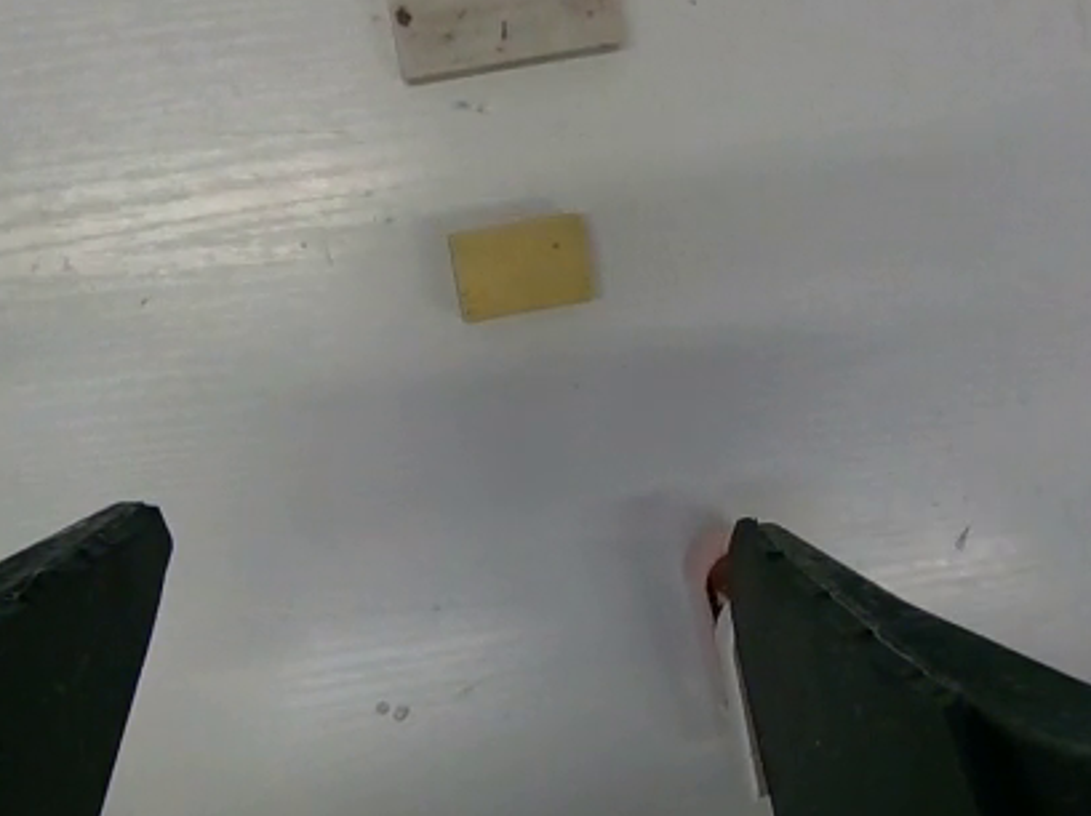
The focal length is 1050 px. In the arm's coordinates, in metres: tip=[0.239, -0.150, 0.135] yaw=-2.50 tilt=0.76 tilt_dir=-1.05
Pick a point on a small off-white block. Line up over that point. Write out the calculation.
Small off-white block: at (550, 9)
Where the gripper would land: (411, 425)
Error right in the picture ≈ 0.034 m
Error up in the picture ≈ 0.102 m
Picture right, in the arm's axes = (cos(yaw), sin(yaw)) = (cos(-2.50), sin(-2.50)) = (-0.801, -0.598)
Picture up, in the arm's axes = (-sin(yaw), cos(yaw)) = (0.598, -0.801)
Move = error right · picture right + error up · picture up = 0.034 · (-0.801, -0.598) + 0.102 · (0.598, -0.801) = (0.034, -0.102) m
Goal = tip + move = (0.239, -0.150) + (0.034, -0.102) = (0.273, -0.252) m
Distance to move = √(0.034² + (-0.102)²) = 0.108 m
Lined up already (within 0.02 m)? 0.108 ≥ 0.02, so no
